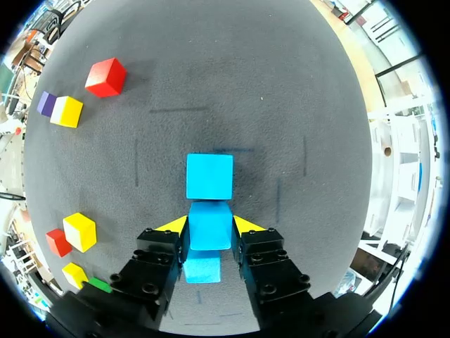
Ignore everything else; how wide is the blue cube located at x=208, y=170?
30 mm

